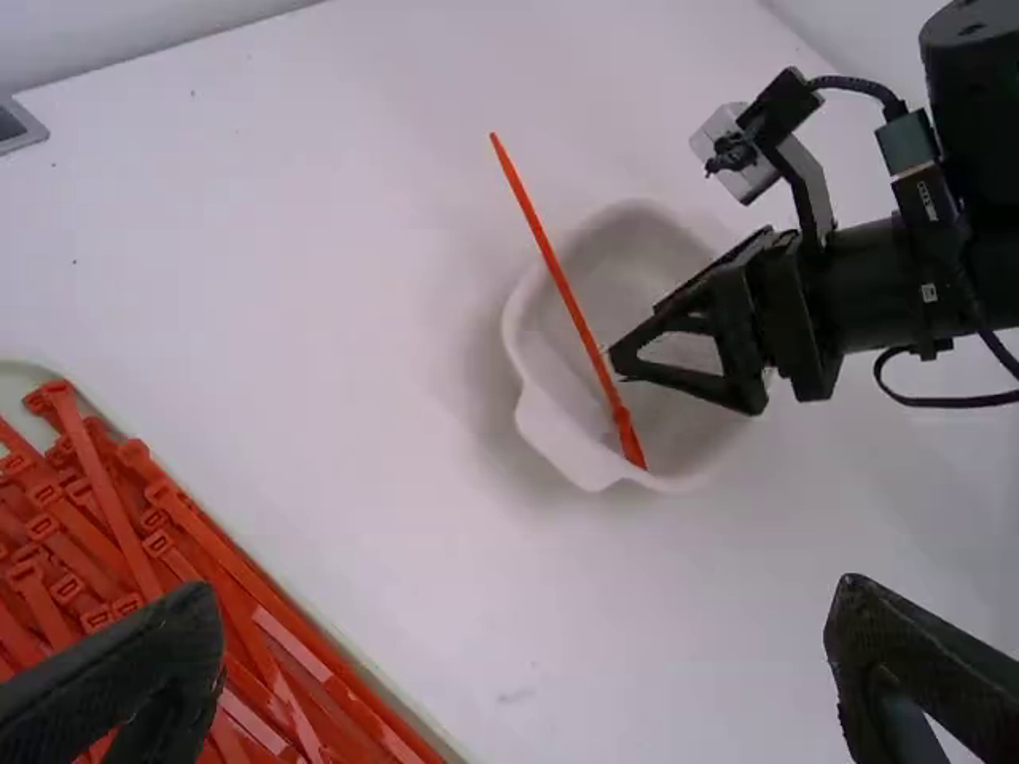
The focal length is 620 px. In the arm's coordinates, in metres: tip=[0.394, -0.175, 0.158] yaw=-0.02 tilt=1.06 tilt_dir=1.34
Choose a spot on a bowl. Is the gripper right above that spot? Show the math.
Bowl: at (550, 438)
Going straight down, the gripper lands at: (363, 714)
Error right in the image ≈ 0.068 m
Error up in the image ≈ 0.116 m
Image right, in the arm's axes = (cos(yaw), sin(yaw)) = (cos(-0.02), sin(-0.02)) = (1.000, -0.020)
Image up, in the arm's axes = (-sin(yaw), cos(yaw)) = (0.020, 1.000)
Move = error right × image right + error up × image up = 0.068 × (1.000, -0.020) + 0.116 × (0.020, 1.000) = (0.070, 0.115) m
New position = tip + move = (0.394, -0.175) + (0.070, 0.115) = (0.464, -0.060) m
Distance to move = √(0.070² + 0.115²) = 0.135 m
Lined up (within 0.02 m)? 0.135 ≥ 0.02, so no
